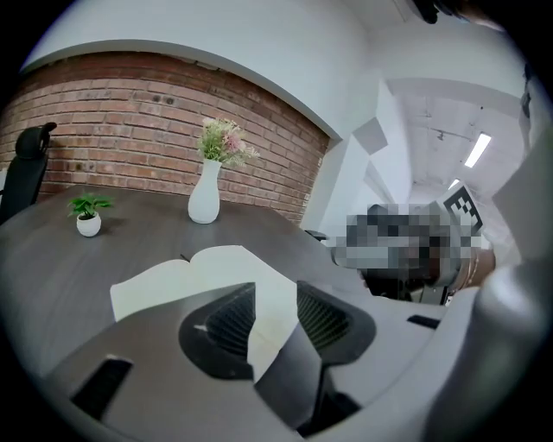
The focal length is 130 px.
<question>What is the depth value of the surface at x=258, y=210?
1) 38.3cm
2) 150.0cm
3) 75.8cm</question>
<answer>3) 75.8cm</answer>
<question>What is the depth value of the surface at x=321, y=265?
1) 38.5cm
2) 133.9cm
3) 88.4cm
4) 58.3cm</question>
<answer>1) 38.5cm</answer>
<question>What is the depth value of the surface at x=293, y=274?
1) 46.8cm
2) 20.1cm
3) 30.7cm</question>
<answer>3) 30.7cm</answer>
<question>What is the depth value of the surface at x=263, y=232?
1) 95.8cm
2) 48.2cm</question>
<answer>2) 48.2cm</answer>
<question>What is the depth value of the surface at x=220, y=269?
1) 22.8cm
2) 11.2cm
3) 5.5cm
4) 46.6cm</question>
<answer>1) 22.8cm</answer>
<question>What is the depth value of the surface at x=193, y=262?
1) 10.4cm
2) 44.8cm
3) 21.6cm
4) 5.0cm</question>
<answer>3) 21.6cm</answer>
